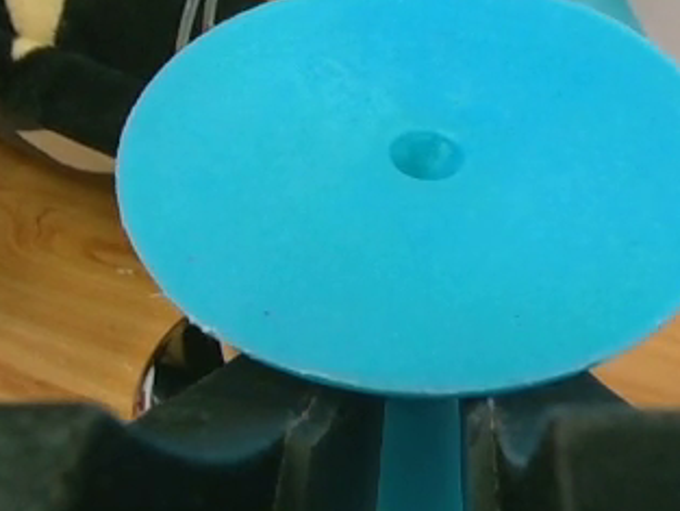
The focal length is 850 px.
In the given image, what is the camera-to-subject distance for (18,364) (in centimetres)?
48.1

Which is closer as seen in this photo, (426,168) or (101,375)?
(426,168)

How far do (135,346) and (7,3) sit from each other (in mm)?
192

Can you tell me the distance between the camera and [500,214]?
0.097 metres

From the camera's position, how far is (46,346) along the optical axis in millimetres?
488

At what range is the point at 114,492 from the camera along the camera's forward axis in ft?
0.138

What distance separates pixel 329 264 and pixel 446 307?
0.014 m

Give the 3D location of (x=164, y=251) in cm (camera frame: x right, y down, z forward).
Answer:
(-1.8, -0.1, 9.4)

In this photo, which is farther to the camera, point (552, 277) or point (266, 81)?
point (266, 81)

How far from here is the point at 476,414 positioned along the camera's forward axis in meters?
0.080

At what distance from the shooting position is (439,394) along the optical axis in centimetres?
8.4

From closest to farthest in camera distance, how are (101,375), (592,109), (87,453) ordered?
(87,453)
(592,109)
(101,375)

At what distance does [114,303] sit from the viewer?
50.9 cm

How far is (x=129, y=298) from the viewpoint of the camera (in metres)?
0.512

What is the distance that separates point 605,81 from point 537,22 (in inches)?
0.59

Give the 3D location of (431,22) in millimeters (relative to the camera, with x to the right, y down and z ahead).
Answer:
(13, -33, 118)

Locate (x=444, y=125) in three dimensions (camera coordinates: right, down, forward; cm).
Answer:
(1.3, -1.7, 10.6)

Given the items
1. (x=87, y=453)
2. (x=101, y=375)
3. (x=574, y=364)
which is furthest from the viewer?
(x=101, y=375)

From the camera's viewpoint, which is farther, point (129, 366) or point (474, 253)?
point (129, 366)

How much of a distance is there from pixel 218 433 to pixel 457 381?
0.078ft

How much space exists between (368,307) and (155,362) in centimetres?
39.0

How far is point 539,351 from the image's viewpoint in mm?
85
